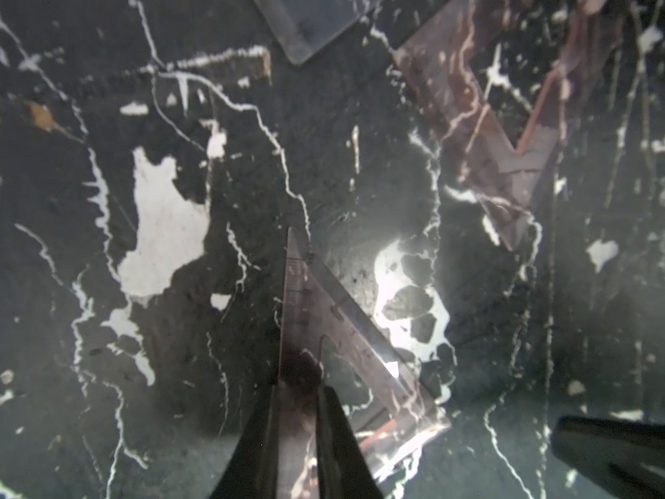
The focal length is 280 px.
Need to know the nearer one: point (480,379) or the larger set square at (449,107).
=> The larger set square at (449,107)
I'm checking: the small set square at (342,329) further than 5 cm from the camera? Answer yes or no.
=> Yes
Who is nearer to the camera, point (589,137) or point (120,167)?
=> Point (120,167)
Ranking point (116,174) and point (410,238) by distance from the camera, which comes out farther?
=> Point (410,238)
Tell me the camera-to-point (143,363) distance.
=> 8.3 cm
